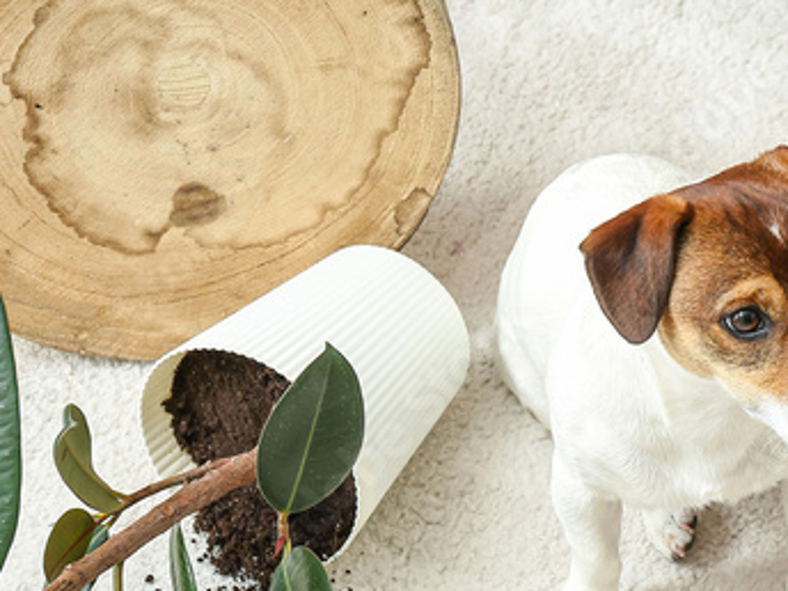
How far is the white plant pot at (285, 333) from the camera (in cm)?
143.4
